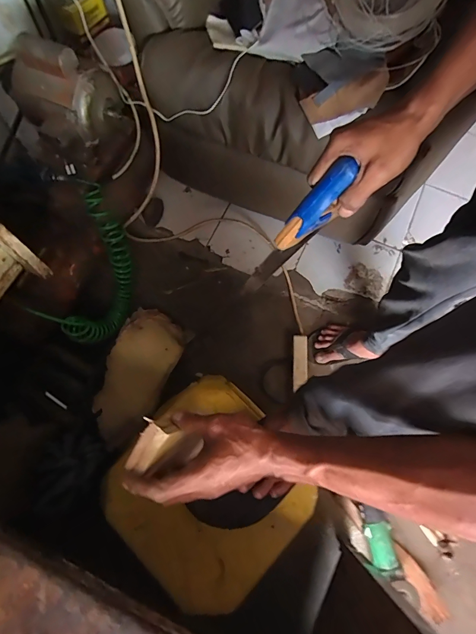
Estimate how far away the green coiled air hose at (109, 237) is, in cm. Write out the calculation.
Edge pixels: (96, 184), (31, 314)
Actual span ~ 38.7 cm
Span in pixels = sqrt((96 - 31)**2 + (314 - 184)**2) = 145 px
Focal length ~ 360 px
Distance = focal length * actual span / span in pixels = 360 * 38.7 / 145 = 96.1 cm
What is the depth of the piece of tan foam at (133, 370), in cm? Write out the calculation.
Edge pixels: (167, 316), (106, 444)
Actual span ~ 36.5 cm
Span in pixels = sqrt((167 - 106)**2 + (444 - 316)**2) = 142 px
Distance = focal length * actual span / span in pixels = 360 * 36.5 / 142 = 92.5 cm
